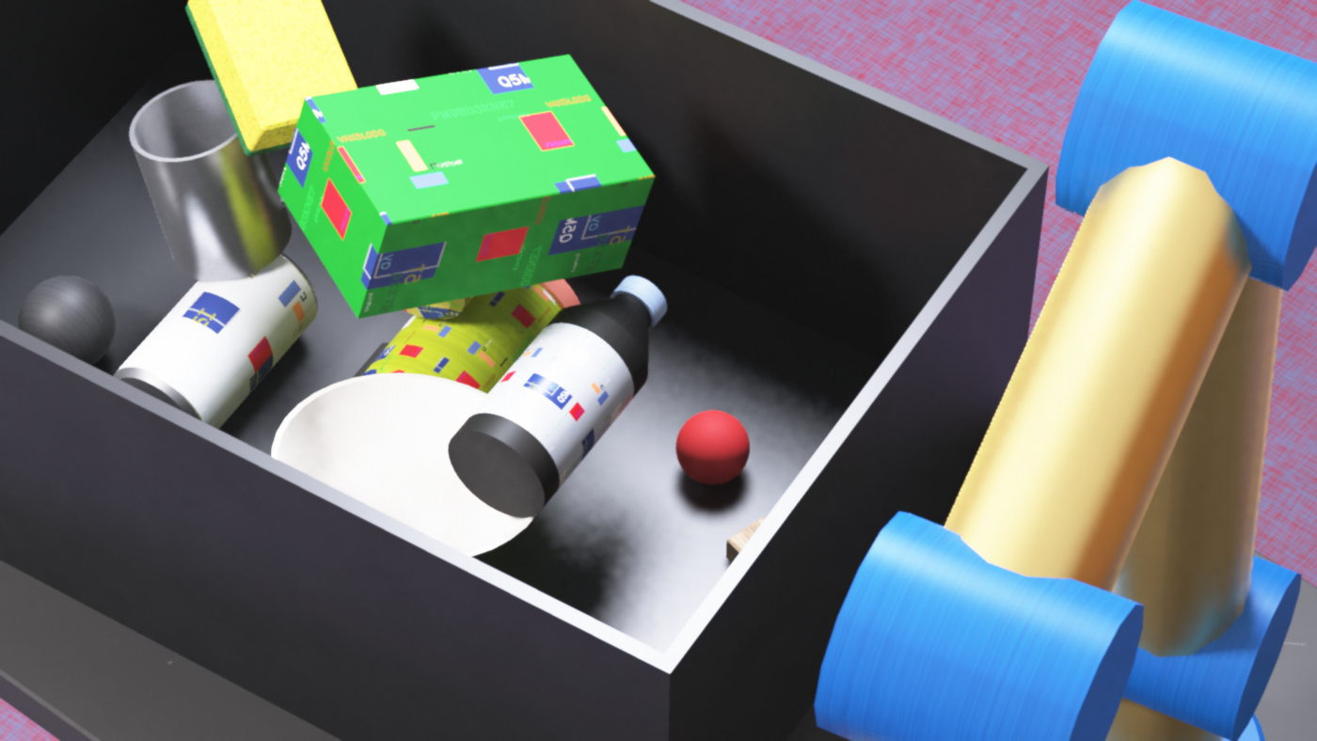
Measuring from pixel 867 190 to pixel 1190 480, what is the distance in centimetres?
45.4

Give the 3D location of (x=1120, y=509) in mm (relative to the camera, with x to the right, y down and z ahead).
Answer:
(186, 56, 1662)

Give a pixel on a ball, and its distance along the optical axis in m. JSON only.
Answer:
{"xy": [712, 447], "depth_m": 2.358}

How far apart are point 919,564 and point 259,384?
2.856ft

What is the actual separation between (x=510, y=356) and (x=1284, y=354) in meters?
1.449

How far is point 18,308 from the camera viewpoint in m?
2.469

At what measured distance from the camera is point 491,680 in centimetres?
214.1

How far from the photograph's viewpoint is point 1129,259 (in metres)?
1.691

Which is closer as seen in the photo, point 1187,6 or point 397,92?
point 397,92

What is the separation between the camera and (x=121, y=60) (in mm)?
2547

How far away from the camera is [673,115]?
239.5 centimetres

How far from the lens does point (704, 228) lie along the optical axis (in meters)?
2.455

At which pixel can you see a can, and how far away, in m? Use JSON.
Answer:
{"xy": [223, 340], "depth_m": 2.375}

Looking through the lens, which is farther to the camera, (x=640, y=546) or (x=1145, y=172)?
(x=640, y=546)

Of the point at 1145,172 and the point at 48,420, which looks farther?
the point at 48,420

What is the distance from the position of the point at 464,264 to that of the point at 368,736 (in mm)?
266

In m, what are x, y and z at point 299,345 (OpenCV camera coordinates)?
(-0.213, -0.015, 2.453)

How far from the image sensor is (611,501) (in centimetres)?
238.1

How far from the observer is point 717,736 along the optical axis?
2.158m
